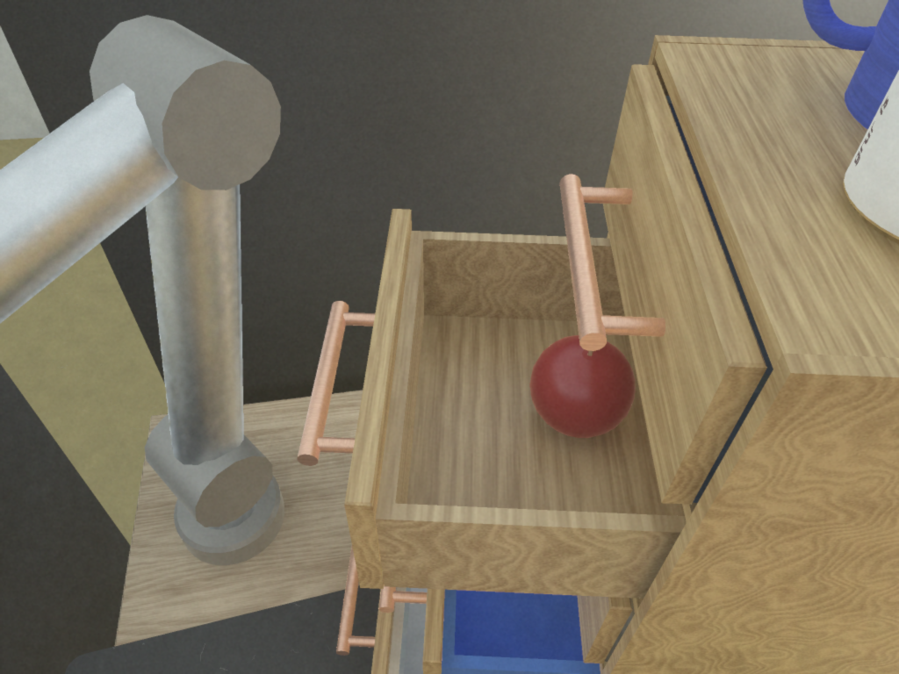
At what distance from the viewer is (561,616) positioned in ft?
1.740

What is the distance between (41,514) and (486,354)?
0.599 metres

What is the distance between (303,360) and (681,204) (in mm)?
706

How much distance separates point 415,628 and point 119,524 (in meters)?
1.121

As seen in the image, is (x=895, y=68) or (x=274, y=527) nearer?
(x=895, y=68)

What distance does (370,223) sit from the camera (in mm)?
762

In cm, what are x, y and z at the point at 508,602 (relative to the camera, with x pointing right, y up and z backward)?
(4.7, -21.2, -53.7)

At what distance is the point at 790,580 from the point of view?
0.965ft

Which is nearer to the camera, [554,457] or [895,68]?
[895,68]

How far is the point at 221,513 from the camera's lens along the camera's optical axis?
0.605m

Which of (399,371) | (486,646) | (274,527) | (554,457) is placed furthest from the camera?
(274,527)

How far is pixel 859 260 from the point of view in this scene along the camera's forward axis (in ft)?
0.758

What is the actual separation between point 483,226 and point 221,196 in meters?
0.402

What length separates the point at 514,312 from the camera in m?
0.476

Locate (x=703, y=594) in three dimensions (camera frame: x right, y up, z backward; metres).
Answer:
(0.116, -0.118, -0.308)

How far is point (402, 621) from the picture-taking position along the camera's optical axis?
1.817 feet

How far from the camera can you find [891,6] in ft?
0.906

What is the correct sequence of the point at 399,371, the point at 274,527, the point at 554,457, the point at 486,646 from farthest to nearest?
the point at 274,527 → the point at 486,646 → the point at 554,457 → the point at 399,371

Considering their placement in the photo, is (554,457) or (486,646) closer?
(554,457)

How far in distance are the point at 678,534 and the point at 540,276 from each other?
20.4cm

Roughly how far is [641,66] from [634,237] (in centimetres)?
9.4

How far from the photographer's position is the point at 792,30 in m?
0.679

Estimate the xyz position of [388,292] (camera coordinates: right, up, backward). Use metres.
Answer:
(-0.034, 0.024, -0.373)
